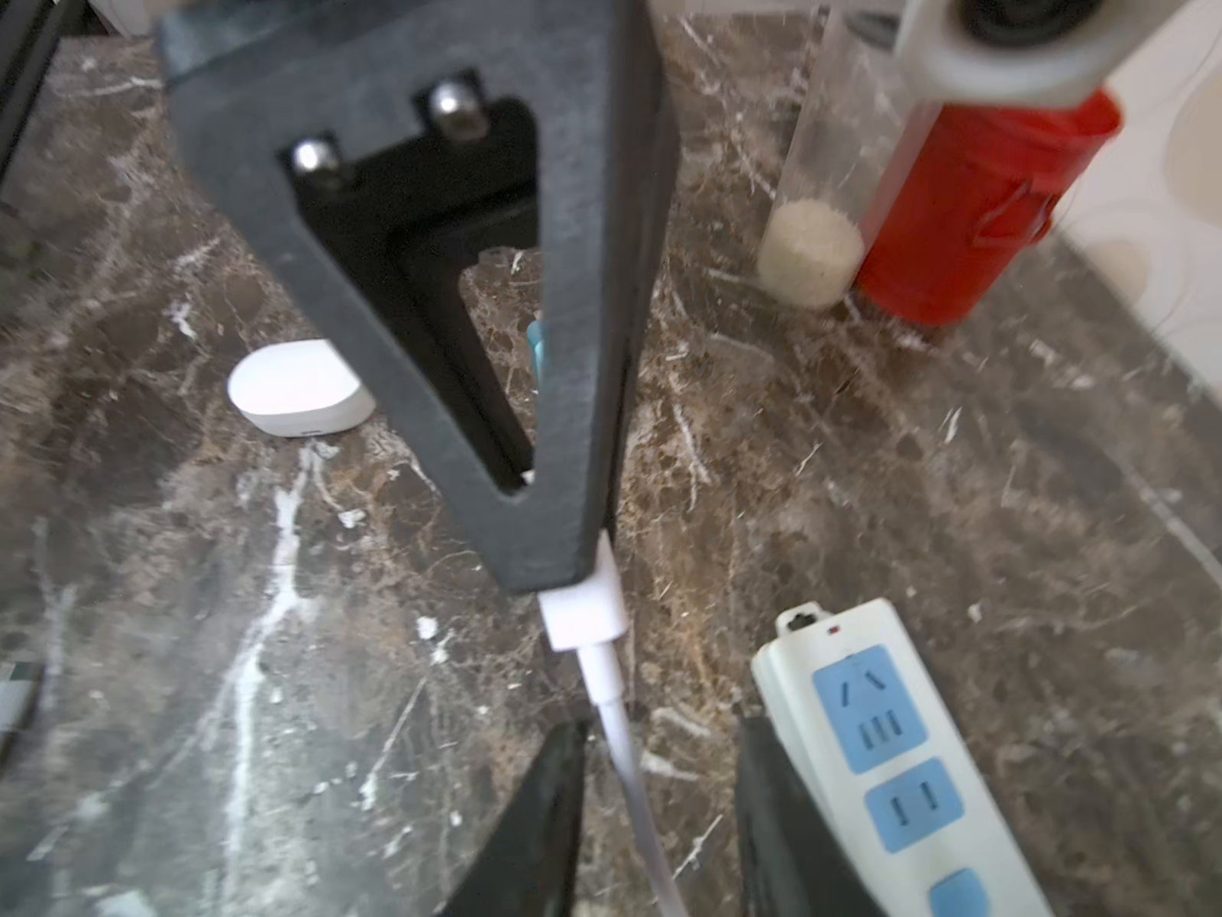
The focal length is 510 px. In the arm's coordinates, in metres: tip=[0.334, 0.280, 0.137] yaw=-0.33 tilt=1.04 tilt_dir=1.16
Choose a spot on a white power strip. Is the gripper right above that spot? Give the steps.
White power strip: at (861, 720)
Going straight down, the gripper lands at: (619, 778)
Gap right in the picture ≈ 0.087 m
Gap up in the picture ≈ 0.017 m
Picture right, in the arm's axes = (cos(yaw), sin(yaw)) = (cos(-0.33), sin(-0.33)) = (0.946, -0.324)
Picture up, in the arm's axes = (-sin(yaw), cos(yaw)) = (0.324, 0.946)
Move = gap right × picture right + gap up × picture up = 0.087 × (0.946, -0.324) + 0.017 × (0.324, 0.946) = (0.088, -0.012) m
Goal = tip + move = (0.334, 0.280) + (0.088, -0.012) = (0.422, 0.268) m
Length of the move = √(0.088² + (-0.012)²) = 0.089 m
Lined up (within 0.02 m)? 0.089 ≥ 0.02, so no
